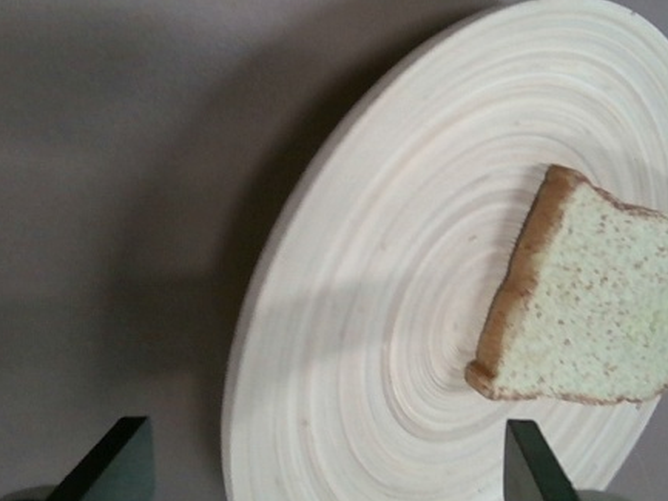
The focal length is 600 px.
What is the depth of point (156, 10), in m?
0.181
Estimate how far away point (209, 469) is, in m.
0.240
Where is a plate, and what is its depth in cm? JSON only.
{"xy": [363, 449], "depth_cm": 26.2}
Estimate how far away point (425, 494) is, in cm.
29.6
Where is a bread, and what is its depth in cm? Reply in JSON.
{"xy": [602, 305], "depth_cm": 31.0}
